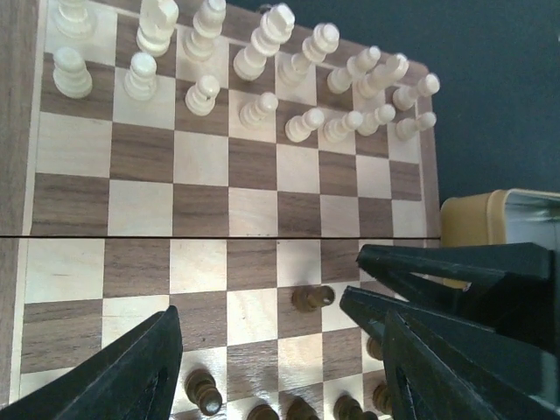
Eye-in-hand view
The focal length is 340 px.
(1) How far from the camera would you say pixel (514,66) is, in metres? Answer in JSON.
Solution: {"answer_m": 0.386}
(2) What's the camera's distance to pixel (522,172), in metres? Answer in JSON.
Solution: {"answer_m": 0.370}
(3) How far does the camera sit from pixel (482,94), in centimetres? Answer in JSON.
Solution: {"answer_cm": 35.3}
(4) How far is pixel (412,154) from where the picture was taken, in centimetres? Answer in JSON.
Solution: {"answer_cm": 26.3}
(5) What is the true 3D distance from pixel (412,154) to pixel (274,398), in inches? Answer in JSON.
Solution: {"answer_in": 7.7}
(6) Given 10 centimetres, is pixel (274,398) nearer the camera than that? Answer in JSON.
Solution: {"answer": false}
